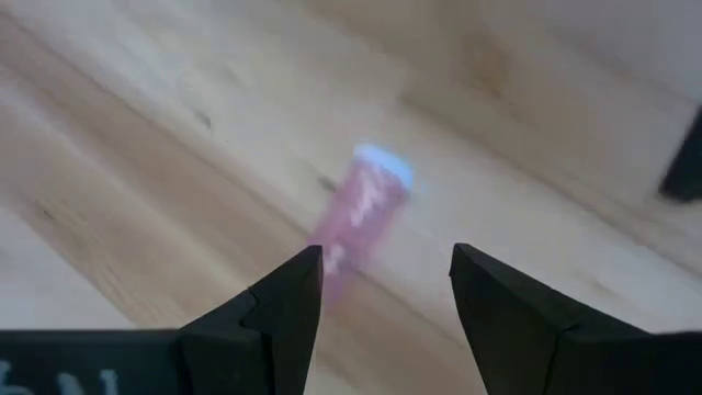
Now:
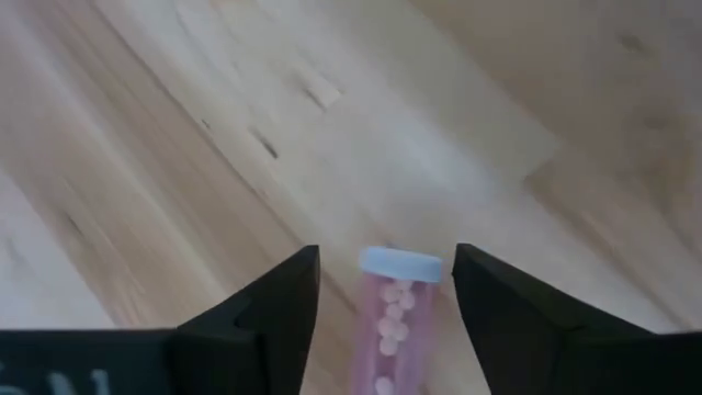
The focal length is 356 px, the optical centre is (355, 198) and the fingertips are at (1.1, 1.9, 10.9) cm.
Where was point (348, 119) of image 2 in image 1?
[261, 86]
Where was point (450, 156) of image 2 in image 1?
[339, 93]
